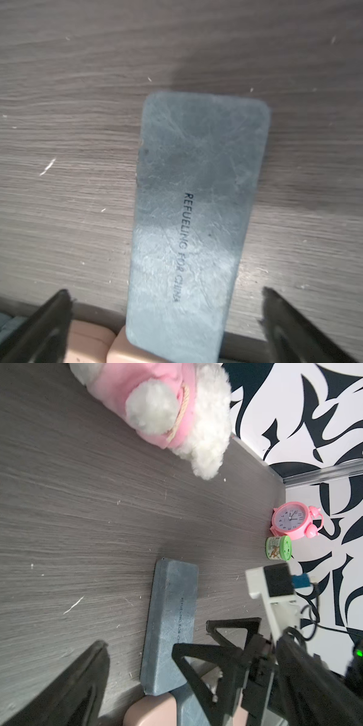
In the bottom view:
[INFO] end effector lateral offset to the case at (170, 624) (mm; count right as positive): -26
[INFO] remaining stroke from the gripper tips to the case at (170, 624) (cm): 14
